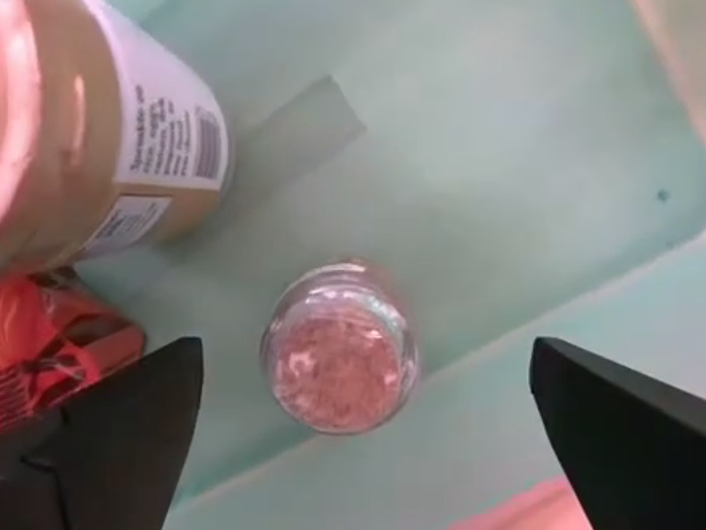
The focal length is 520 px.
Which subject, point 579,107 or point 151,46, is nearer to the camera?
point 151,46

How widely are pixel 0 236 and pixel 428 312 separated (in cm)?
13.6

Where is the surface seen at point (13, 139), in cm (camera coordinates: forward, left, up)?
(6.3, 4.3, 1.6)

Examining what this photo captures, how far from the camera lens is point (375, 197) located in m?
0.175

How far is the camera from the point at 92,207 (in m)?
0.083

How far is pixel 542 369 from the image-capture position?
105 millimetres

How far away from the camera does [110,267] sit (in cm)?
17.8

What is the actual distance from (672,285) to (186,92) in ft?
0.537

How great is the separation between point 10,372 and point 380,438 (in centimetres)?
11.9

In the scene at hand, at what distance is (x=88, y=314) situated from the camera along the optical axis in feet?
0.504

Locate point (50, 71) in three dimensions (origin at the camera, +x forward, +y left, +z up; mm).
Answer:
(66, 40, 25)

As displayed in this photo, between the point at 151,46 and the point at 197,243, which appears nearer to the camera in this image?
the point at 151,46

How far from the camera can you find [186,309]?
18.0 centimetres

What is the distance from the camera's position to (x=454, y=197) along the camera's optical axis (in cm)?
17.5

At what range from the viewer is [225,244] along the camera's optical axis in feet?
0.581

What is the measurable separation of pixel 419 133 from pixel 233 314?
0.287 feet

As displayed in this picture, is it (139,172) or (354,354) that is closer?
(139,172)

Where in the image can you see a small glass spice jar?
(340, 346)
